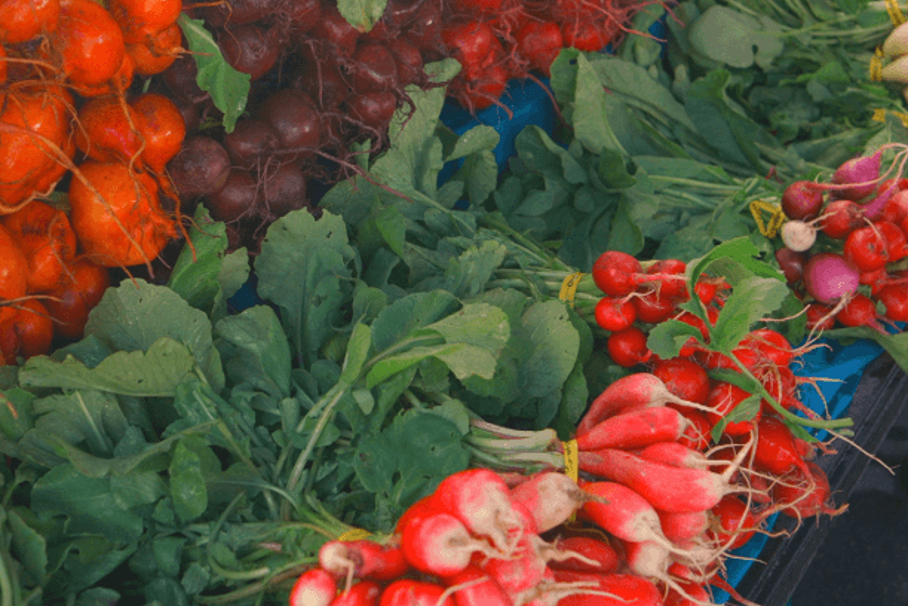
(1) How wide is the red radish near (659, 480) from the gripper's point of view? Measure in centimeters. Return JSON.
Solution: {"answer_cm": 2.3}
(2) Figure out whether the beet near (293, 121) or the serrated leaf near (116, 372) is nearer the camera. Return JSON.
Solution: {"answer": "serrated leaf"}
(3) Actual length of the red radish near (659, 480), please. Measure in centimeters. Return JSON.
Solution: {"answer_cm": 8.0}
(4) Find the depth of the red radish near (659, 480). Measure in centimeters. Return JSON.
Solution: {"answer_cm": 48.9}
